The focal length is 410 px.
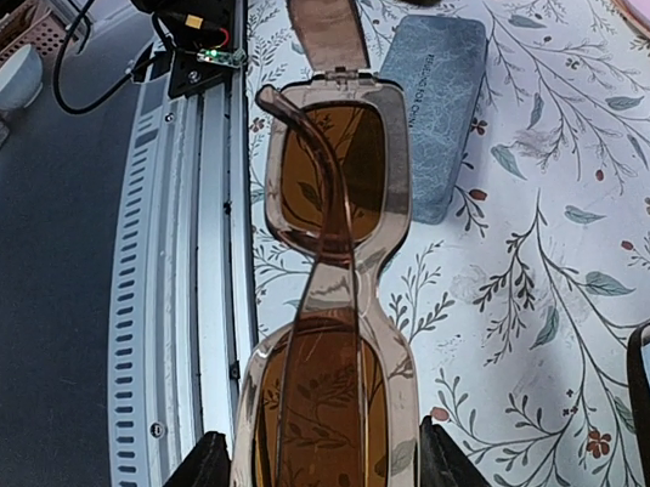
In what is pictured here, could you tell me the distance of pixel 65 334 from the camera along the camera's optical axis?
306 millimetres

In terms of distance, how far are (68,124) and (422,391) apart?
498 mm

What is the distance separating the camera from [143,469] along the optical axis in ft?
0.779

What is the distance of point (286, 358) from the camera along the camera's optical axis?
0.095m

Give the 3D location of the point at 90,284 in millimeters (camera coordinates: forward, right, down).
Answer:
(317, -201, 36)

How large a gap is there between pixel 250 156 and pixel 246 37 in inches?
6.54

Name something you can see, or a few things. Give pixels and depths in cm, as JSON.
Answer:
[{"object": "sunglasses", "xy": [335, 313], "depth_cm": 10.1}]

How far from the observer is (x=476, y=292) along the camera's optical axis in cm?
22.3

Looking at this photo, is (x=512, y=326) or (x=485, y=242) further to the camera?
(x=485, y=242)

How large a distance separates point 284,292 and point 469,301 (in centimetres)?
11.3

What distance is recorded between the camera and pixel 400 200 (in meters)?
0.115

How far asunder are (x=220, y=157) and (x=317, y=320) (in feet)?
0.835

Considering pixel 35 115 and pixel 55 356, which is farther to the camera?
pixel 35 115

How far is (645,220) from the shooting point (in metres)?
0.203

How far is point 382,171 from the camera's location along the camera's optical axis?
115 mm

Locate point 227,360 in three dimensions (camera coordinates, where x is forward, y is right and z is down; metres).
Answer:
(0.254, -0.062, 0.075)

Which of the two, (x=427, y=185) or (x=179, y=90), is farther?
(x=179, y=90)

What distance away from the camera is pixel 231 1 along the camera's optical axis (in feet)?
1.376
